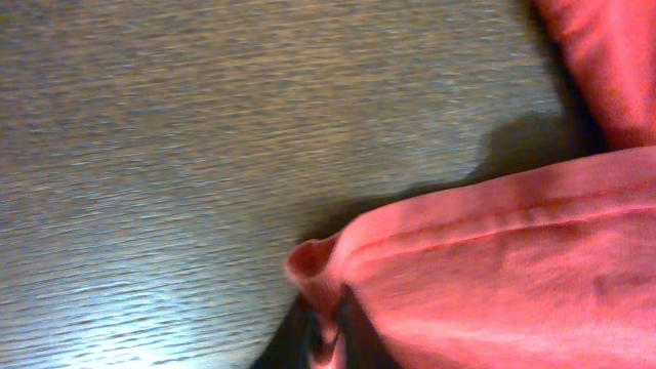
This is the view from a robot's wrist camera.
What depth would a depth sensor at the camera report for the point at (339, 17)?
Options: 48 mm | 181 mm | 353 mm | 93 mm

93 mm

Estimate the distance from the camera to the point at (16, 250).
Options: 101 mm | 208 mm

101 mm

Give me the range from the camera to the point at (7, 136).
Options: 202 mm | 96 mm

96 mm

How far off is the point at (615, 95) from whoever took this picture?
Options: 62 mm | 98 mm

98 mm

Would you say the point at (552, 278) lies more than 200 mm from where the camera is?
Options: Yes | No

No

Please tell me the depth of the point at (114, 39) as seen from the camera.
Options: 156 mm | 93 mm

93 mm

